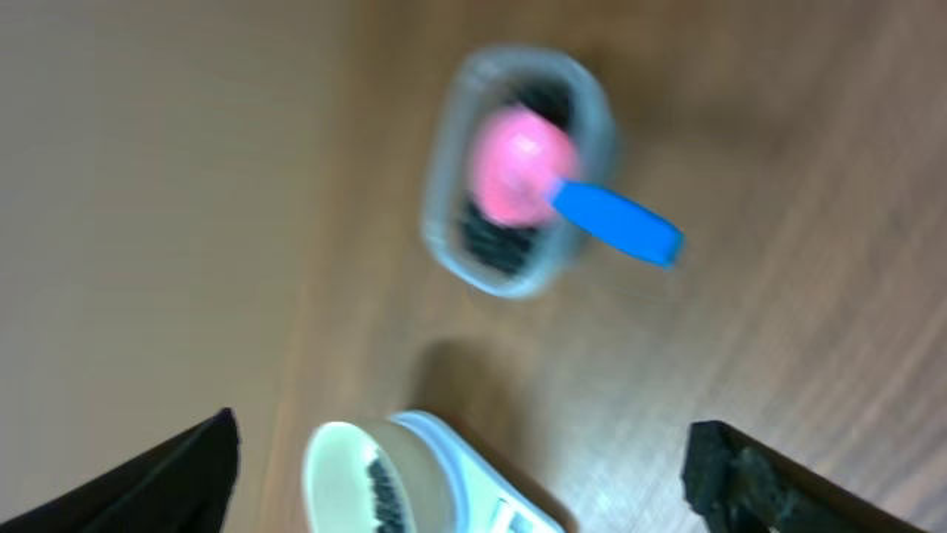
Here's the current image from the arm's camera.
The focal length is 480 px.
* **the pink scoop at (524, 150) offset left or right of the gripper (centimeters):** right by 3.6
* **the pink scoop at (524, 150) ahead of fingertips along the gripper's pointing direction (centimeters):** 25.4
